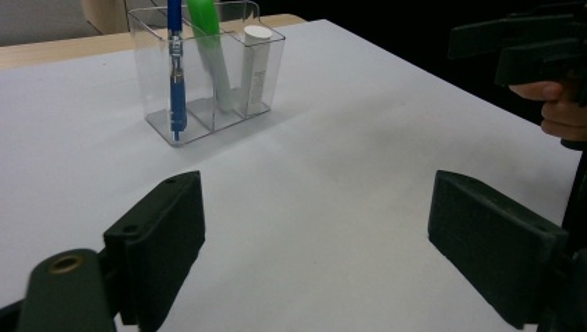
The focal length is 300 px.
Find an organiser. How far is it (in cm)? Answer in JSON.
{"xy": [229, 60], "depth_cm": 25.6}
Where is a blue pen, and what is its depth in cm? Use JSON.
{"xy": [177, 118], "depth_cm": 25.9}
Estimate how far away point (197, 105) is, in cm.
26.3
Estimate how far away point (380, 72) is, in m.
0.50
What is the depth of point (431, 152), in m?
0.36
